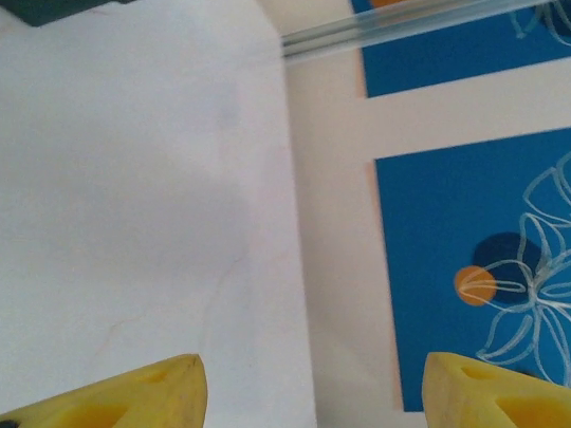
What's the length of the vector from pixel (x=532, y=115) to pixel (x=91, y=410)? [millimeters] 731 mm
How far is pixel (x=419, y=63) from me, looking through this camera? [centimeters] 70.6 cm
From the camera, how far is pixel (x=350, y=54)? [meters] 0.750 m
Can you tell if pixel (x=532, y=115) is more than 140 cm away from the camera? no
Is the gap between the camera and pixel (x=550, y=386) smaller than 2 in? no
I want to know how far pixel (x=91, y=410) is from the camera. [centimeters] 7.3 cm
